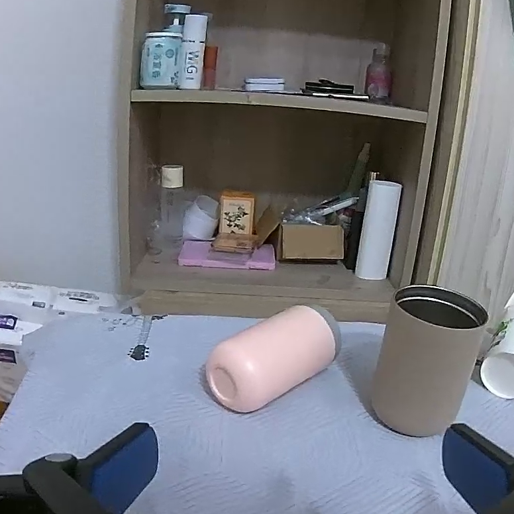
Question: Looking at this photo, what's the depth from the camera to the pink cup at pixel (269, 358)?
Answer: 37.7 cm.

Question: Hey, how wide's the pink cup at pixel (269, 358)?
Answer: 6.0 cm.

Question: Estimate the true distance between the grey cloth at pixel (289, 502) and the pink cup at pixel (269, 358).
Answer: 11.5 cm.

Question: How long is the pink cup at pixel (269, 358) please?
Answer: 12.2 cm.

